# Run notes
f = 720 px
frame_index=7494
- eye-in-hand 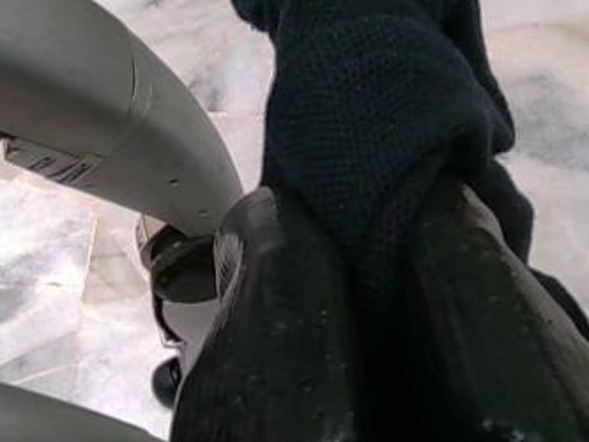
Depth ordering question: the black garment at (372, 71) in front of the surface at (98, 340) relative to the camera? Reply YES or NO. YES
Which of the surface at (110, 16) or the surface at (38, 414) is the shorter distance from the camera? That's the surface at (38, 414).
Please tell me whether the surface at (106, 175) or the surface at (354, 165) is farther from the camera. The surface at (106, 175) is the farther one.
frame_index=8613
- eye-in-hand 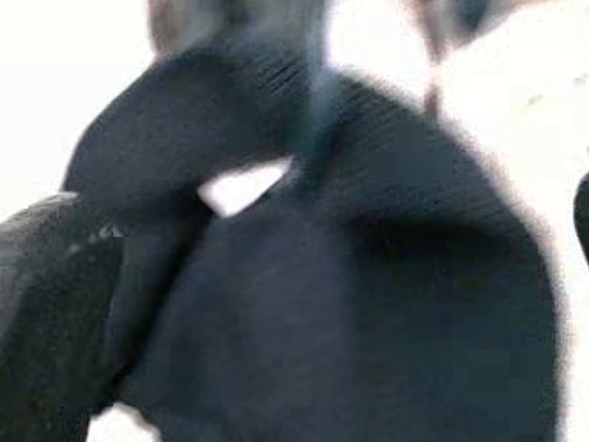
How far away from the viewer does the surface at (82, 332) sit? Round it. Approximately 8 centimeters.
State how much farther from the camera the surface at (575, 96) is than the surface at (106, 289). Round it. The gap is 105 centimeters.
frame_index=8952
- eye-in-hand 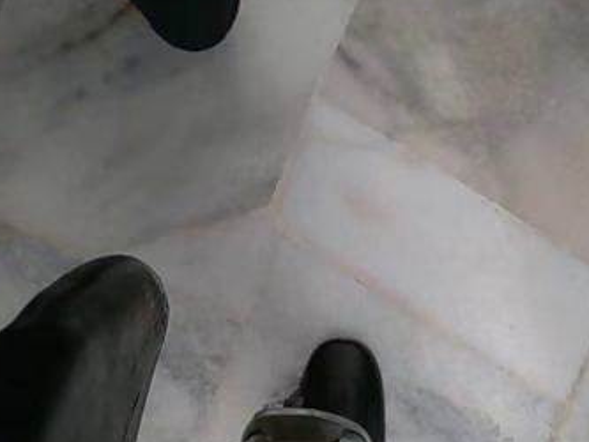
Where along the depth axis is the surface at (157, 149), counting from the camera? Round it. That's 61 centimeters.
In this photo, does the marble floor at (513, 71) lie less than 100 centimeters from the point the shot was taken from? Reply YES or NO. YES
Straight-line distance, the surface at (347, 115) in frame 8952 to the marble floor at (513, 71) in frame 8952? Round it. About 14 centimeters.
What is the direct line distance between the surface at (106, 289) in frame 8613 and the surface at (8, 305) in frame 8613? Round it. ~3 centimeters
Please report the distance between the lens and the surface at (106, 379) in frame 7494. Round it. Looks like 86 centimeters.
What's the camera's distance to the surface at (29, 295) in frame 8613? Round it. Looks like 7 centimeters.
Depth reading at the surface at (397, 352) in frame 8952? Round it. Depth: 59 centimeters.
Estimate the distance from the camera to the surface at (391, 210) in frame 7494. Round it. That's 7 centimeters.
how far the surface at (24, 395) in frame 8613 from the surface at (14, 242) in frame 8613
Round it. Around 2 centimeters, point to point.
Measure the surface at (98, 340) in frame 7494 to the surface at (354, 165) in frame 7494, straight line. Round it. Straight line: 87 centimeters.
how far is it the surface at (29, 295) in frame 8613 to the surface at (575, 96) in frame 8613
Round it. I get 120 centimeters.
